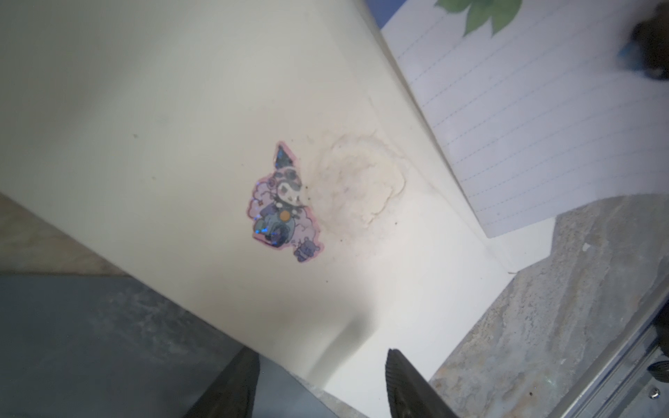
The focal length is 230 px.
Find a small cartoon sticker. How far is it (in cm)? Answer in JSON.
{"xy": [283, 206], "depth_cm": 8.7}
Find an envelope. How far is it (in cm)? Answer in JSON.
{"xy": [145, 145], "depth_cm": 7.1}
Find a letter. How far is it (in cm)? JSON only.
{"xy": [543, 126], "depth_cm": 8.9}
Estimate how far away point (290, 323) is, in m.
0.098
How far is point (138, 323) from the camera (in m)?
0.081
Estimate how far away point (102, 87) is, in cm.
6.6
